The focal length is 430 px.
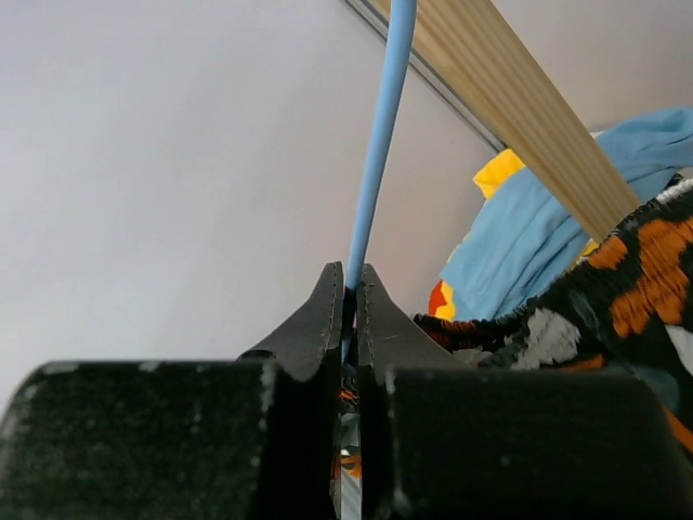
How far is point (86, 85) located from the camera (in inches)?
23.42

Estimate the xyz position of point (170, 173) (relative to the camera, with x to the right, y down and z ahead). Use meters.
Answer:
(-0.275, -0.155, 0.658)

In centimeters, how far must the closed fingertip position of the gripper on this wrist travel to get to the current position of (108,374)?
11.5

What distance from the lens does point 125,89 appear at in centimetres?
62.0

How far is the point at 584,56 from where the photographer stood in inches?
21.46

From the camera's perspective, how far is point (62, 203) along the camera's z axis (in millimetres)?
591

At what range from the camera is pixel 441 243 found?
0.924 metres

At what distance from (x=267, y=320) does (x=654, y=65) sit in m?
0.659

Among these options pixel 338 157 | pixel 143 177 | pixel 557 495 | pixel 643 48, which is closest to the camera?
pixel 557 495

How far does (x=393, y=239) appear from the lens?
34.02 inches

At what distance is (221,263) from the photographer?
70.4 cm

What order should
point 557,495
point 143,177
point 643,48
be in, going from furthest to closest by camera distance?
point 143,177
point 643,48
point 557,495

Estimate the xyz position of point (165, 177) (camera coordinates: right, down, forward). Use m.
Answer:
(-0.282, -0.149, 0.655)

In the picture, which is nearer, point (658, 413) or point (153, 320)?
point (658, 413)

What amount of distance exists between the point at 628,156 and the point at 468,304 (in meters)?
0.262

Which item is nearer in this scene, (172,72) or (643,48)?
(643,48)

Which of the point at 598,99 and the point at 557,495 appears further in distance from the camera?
the point at 598,99

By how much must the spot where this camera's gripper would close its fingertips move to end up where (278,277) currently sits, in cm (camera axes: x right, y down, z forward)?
(-12.0, -0.9, 60.3)

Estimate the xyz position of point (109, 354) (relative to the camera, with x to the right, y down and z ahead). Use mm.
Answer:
(-354, 120, 636)

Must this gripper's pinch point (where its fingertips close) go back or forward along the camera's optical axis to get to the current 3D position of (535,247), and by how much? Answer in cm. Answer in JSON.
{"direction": "forward", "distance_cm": 34.3}

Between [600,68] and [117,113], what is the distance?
673 millimetres

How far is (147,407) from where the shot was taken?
0.115ft

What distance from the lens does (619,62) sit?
0.529 metres

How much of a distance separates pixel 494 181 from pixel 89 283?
1.988 ft

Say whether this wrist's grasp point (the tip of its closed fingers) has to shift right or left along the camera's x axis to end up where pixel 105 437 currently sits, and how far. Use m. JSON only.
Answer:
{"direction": "left", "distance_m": 0.018}

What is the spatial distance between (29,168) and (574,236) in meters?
0.703

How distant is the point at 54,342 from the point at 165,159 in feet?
1.006
